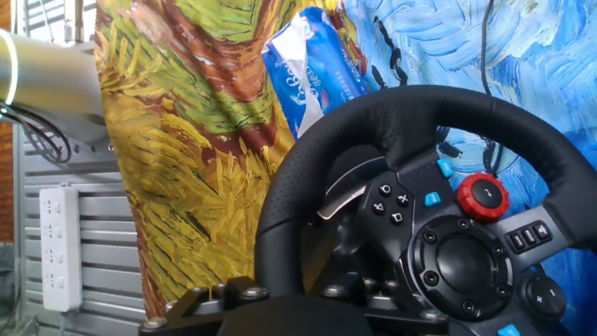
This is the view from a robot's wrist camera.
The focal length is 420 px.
(1) how wide is the white power strip at (59, 199), more than 0.078 metres?
Solution: no
(2) longest dimension the white power strip at (59, 199)
(in metres) Tell me briefly.
Solution: Maybe 0.194 metres.
(3) Distance of the white power strip at (59, 199) from the lens? (in metres) Tell me briefly.
Solution: Roughly 0.675 metres from the viewpoint.
